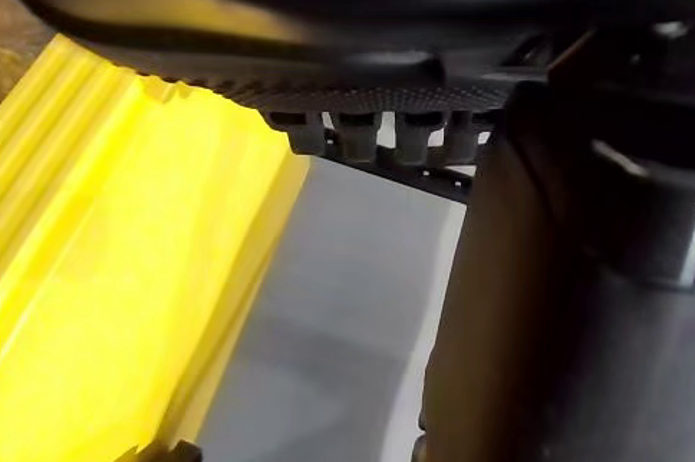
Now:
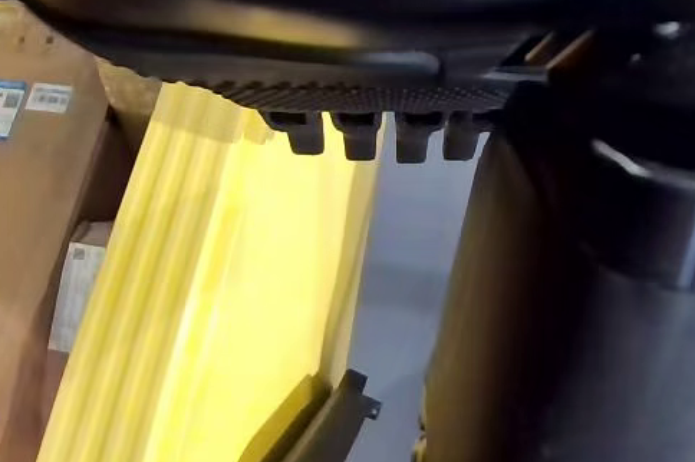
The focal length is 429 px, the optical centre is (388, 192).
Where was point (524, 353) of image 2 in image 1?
on the gripper
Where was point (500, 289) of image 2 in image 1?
on the gripper
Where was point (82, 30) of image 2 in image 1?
on the gripper
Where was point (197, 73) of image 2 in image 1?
on the gripper
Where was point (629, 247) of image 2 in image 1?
on the gripper
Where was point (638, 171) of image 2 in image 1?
on the gripper
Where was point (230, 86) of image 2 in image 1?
on the gripper
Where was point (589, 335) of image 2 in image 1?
on the gripper
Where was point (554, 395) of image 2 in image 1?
on the gripper
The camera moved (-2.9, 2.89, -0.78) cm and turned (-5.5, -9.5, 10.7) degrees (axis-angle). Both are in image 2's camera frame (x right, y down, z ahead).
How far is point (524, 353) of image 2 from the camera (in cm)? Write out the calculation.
In image 1: it moves with the camera, so can't triangulate
Depth ≈ 5.5 cm
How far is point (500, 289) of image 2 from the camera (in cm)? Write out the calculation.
In image 1: it moves with the camera, so can't triangulate
Depth ≈ 5.9 cm
